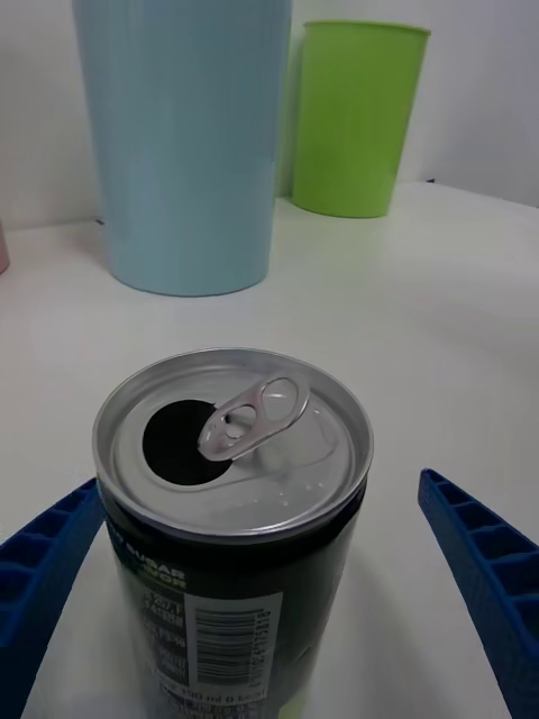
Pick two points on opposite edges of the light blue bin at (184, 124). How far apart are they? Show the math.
Physical size: about 14.0 cm
Edge pixels: (94, 147), (275, 147)
Apparent size = 275 - 94 = 181 px
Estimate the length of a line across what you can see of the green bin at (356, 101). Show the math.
Physical size: about 14.6 cm
Edge pixels: (300, 113), (407, 124)
Apparent size = sqrt((407 - 300)^2 + (124 - 113)^2) = 108 px
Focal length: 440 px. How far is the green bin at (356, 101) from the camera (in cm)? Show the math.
Depth = focal length * physical size / apparent size = 440 * 14.6 / 108 = 59.5 cm
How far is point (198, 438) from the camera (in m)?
0.087
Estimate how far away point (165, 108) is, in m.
0.296
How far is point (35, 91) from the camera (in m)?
0.448
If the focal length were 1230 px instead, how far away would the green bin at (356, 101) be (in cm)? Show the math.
Depth = focal length * physical size / apparent size = 1230 * 14.6 / 108 = 166.3 cm
